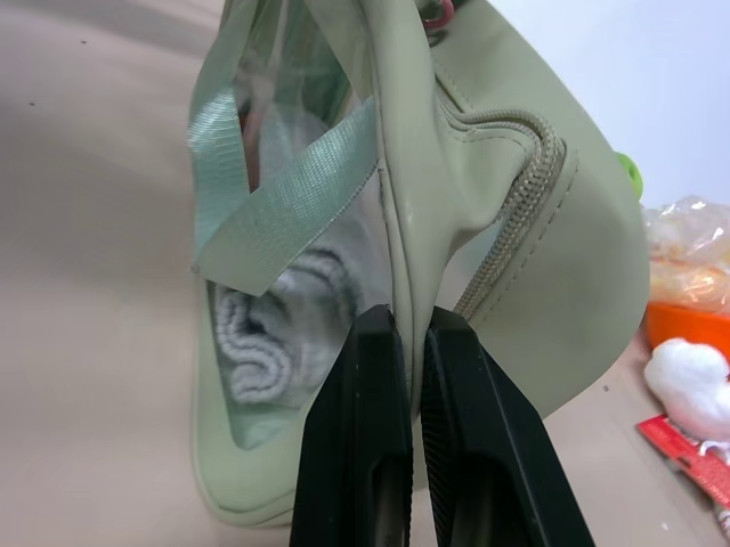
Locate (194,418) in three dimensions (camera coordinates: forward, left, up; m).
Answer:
(0.171, 0.063, -0.055)

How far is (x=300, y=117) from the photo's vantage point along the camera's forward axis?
0.185m

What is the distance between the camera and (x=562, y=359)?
115mm

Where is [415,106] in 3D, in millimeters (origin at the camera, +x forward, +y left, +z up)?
(95, -12, 35)

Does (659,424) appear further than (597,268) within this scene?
Yes

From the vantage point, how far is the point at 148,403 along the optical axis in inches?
6.61

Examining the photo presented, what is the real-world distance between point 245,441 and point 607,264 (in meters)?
0.123

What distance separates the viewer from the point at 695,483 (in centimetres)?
27.7

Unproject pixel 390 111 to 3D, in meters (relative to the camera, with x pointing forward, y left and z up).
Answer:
(0.093, -0.006, 0.034)

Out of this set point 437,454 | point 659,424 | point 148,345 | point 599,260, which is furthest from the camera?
point 659,424

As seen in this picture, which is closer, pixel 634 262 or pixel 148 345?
pixel 634 262

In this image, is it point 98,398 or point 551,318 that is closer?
point 551,318

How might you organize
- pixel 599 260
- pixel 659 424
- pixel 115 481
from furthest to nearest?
1. pixel 659 424
2. pixel 115 481
3. pixel 599 260

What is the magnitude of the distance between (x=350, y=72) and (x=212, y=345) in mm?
121

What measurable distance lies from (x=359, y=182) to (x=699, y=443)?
1.053ft

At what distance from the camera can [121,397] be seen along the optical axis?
0.542ft

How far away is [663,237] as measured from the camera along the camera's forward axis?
13.10 inches

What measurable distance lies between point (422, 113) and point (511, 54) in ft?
0.164

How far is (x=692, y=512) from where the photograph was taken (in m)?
0.255

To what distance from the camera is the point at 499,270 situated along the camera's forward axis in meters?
0.099

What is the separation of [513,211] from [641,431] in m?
0.267

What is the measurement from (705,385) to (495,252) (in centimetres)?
26.9

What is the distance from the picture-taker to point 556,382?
12.0 cm
